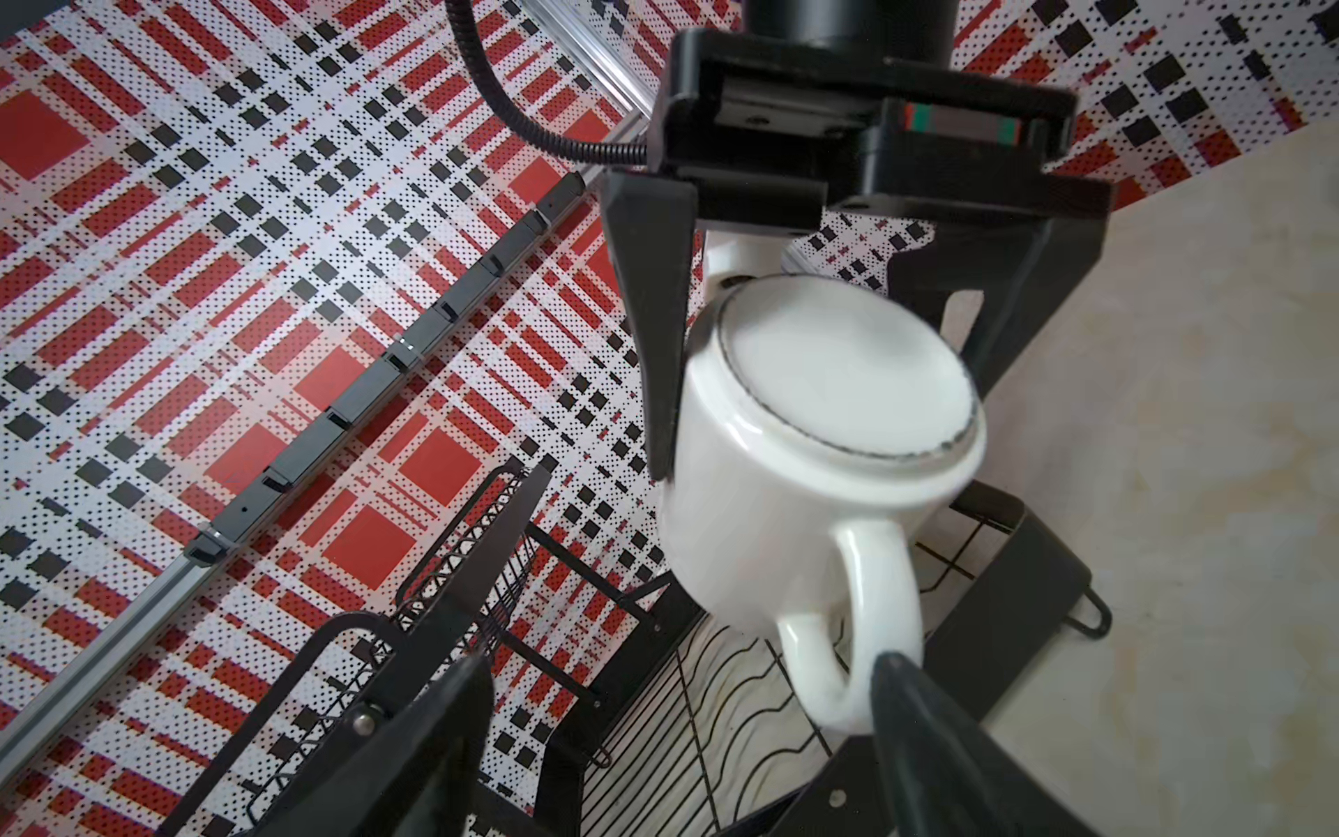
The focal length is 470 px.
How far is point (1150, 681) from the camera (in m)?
0.20
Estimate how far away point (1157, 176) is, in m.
0.43
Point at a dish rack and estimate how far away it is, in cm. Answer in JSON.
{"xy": [685, 745], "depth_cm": 39.1}
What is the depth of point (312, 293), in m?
0.56
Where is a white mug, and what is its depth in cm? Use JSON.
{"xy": [830, 440], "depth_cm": 10.2}
